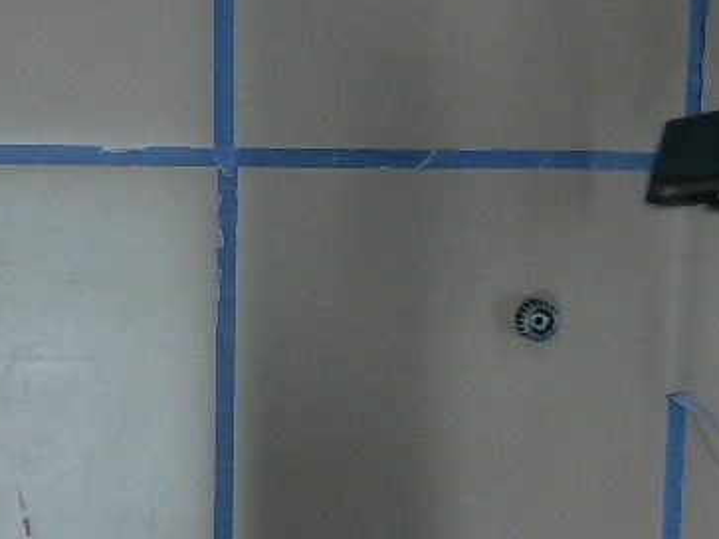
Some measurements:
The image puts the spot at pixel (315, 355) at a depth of 481 mm.
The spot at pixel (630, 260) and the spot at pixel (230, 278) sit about 210 mm from each other.
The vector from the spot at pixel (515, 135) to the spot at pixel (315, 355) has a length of 154 mm.
